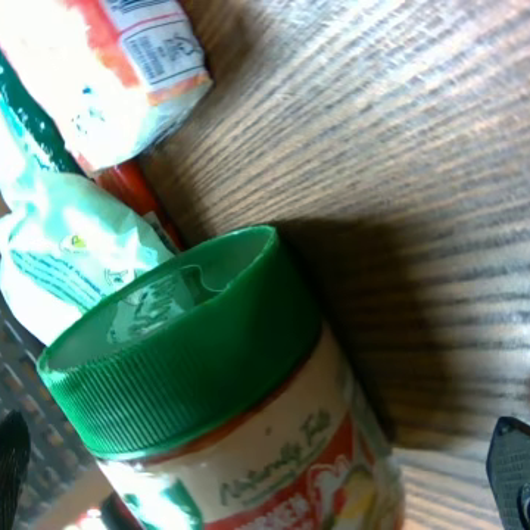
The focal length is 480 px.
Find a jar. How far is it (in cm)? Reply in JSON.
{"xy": [199, 380], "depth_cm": 9.1}
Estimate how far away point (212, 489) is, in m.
0.095
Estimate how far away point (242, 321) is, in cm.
9.3
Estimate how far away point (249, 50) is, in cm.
10.0
